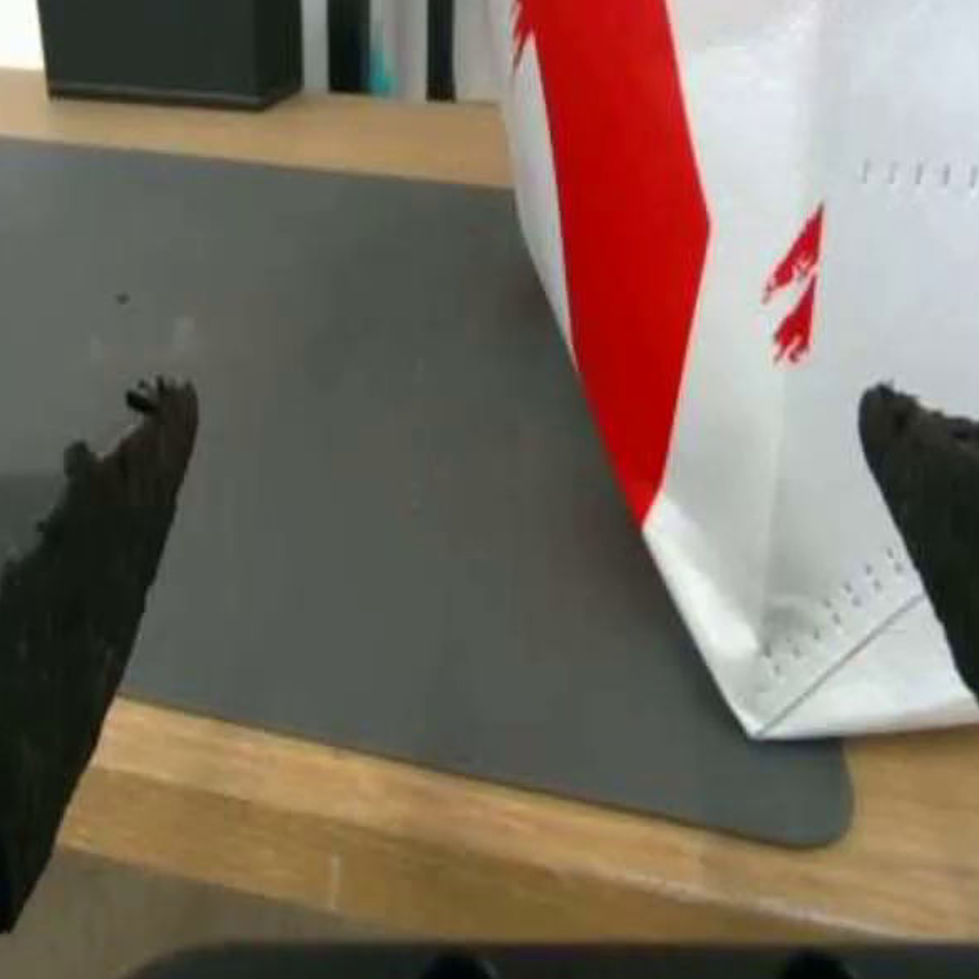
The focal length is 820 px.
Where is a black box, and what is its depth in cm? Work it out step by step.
Location: (144, 24)
Endpoints: (40, 19), (299, 32)
Size in the image = √((299 − 40)² + (32 − 19)²) = 259 px
Actual size ≈ 22.6 cm
Depth = focal length × actual size / size in the image = 820 × 22.6 / 259 = 71.6 cm
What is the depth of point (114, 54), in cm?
72.1
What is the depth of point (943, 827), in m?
0.189
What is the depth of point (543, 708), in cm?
21.0
